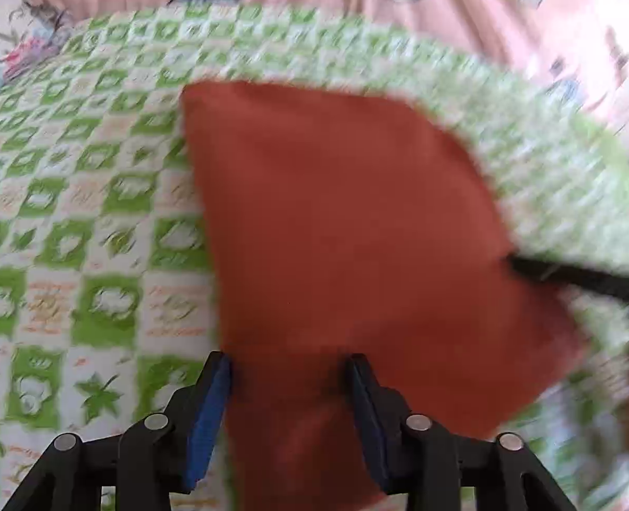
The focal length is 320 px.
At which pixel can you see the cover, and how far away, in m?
(33, 240), 0.158 m

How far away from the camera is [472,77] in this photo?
45.9cm

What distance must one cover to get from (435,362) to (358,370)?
51 millimetres

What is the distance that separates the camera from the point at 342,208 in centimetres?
16.2

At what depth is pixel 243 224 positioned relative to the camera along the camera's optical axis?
139 mm

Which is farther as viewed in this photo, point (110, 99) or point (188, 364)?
point (110, 99)

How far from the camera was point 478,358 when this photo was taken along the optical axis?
0.459 feet

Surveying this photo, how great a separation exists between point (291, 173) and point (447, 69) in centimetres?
46.5

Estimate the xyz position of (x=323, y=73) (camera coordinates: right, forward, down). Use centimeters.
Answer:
(1.5, 35.8, -22.7)

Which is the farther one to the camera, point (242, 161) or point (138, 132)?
point (138, 132)

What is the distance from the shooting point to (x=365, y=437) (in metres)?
0.081

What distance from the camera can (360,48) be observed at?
0.423 meters

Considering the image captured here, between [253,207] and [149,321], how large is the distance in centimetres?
8.0

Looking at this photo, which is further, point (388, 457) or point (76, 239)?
point (76, 239)

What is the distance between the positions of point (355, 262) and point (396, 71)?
398 millimetres

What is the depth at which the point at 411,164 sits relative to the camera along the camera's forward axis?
21.2 cm

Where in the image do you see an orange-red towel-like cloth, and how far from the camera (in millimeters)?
(347, 219), 158 millimeters

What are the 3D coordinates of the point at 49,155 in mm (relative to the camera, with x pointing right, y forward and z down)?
(-233, 206, -96)

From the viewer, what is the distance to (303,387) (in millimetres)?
110
